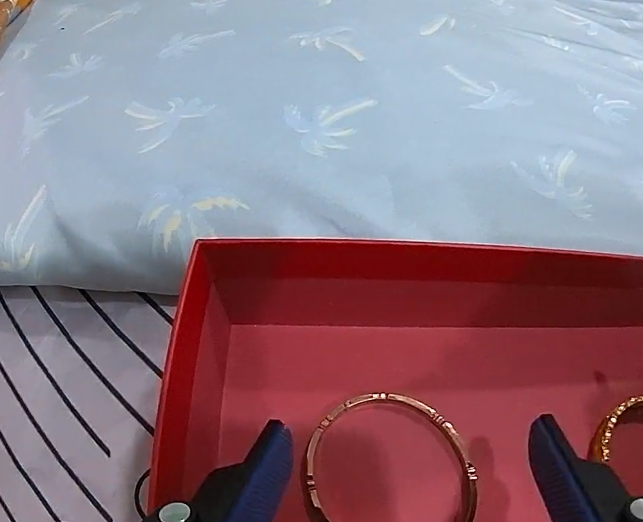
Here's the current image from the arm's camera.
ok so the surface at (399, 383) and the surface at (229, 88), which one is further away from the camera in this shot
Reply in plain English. Comparing the surface at (229, 88) and the surface at (399, 383), the more distant object is the surface at (229, 88).
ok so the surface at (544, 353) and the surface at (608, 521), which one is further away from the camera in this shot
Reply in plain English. Comparing the surface at (608, 521) and the surface at (544, 353), the more distant object is the surface at (544, 353).
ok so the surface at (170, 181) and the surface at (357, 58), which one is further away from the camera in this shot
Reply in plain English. Comparing the surface at (357, 58) and the surface at (170, 181), the more distant object is the surface at (357, 58).
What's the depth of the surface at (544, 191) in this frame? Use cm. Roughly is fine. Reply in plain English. From the viewpoint of this photo, the surface at (544, 191) is 17 cm away.
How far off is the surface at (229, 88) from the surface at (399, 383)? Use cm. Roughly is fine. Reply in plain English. The real-world distance between the surface at (399, 383) and the surface at (229, 88) is approximately 16 cm.
